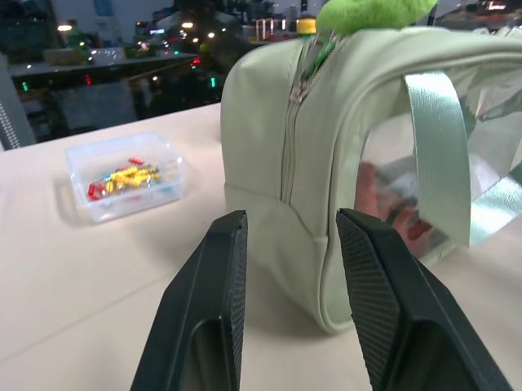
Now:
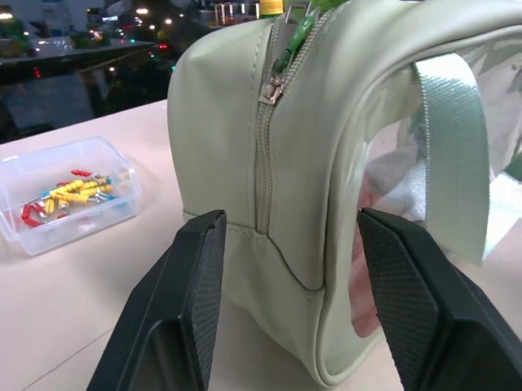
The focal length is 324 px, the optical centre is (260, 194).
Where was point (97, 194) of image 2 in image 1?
[148, 179]
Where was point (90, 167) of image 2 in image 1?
[143, 157]
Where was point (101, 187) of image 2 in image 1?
[151, 174]
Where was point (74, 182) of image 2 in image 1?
[130, 168]
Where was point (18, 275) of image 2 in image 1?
[85, 237]
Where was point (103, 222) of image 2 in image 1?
[153, 202]
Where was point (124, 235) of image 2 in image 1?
[170, 214]
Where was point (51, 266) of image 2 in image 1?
[111, 233]
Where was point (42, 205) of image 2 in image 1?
[104, 185]
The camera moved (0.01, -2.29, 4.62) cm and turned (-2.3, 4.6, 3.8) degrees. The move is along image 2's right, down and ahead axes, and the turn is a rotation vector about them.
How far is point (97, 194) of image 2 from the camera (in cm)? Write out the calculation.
Match in image 1: (148, 179)
Lens distortion: small
Without the rotation = (148, 179) rotated by (2.3, -4.6, -3.8) degrees = (116, 174)
Disparity in y = 174 − 194 = -20 px
Pixels from centre = 174 − 194 = -20 px
Depth = (focal length × move down − pixels from centre × move ahead) / disparity = (324 × (-2.29) − (-20) × 4.62) / (-20) = (-741.96 − (-92.4)) / (-20) = -649.56 / (-20) = 32.5 cm
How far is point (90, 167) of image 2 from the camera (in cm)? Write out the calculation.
Match in image 1: (143, 157)
Lens distortion: small
Without the rotation = (143, 157) rotated by (2.3, -4.6, -3.8) degrees = (109, 151)
Disparity in x = 109 − 90 = 19 px
Pixels from centre = 109 − 260 = -151 px
Depth = (focal length × move right − pixels from centre × move ahead) / disparity = (324 × 0.01 − (-151) × 4.62) / 19 = (3.24 − (-697.62)) / 19 = 700.86 / 19 = 36.9 cm
